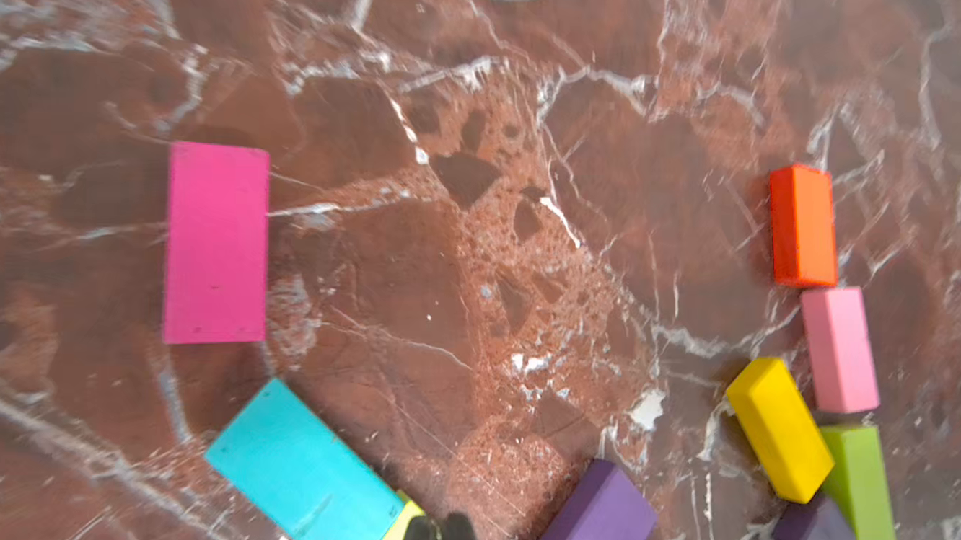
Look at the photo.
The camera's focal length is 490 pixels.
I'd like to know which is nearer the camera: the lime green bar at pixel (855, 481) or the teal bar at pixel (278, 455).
teal bar
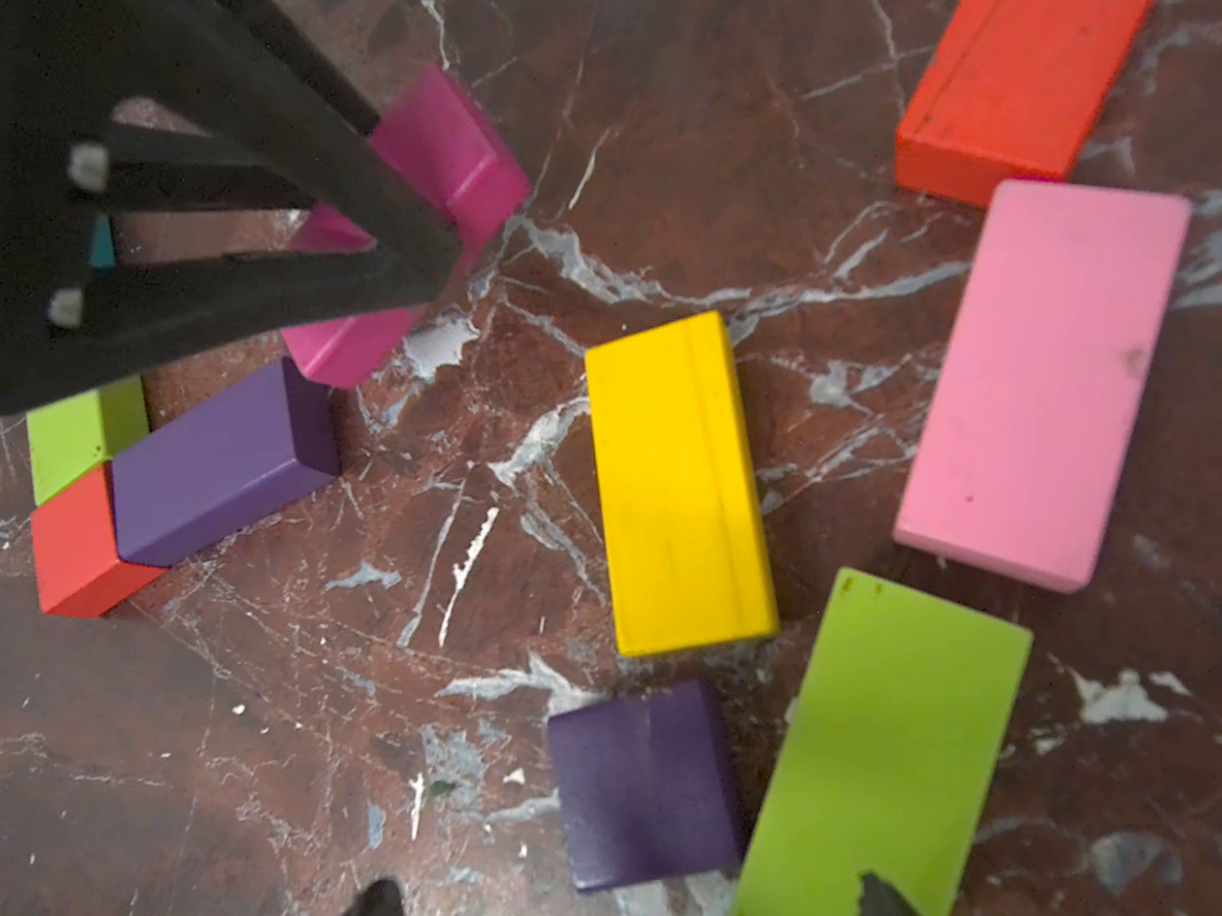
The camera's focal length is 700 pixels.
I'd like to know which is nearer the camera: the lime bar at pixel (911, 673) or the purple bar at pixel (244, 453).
lime bar
